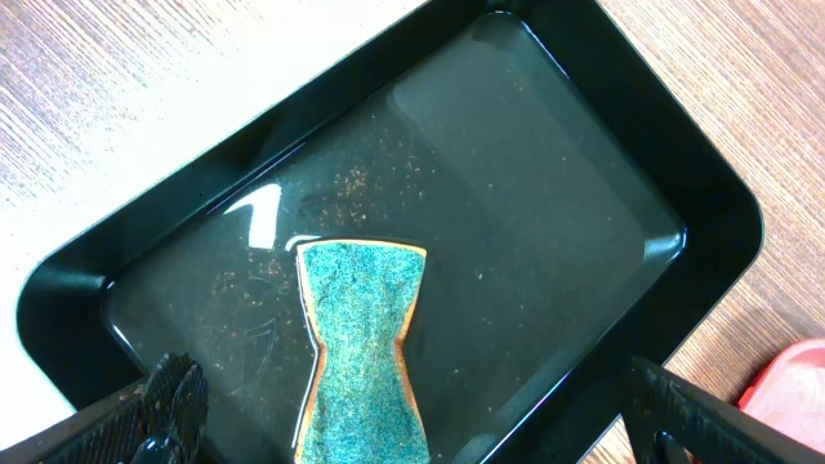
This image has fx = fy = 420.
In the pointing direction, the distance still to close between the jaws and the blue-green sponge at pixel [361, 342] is 2.1 inches.
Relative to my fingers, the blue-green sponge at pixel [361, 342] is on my left.
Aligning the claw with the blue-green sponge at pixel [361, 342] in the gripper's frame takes 0.7 inches left and 1.4 inches down.
